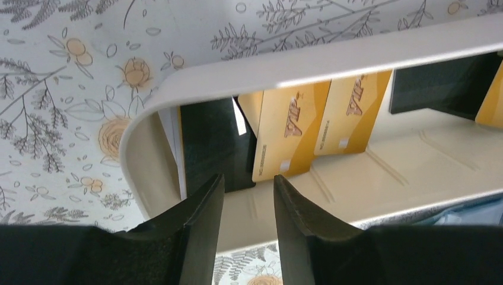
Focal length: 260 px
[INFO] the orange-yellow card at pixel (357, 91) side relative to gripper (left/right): right
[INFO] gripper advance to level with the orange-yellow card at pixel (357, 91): 7 cm
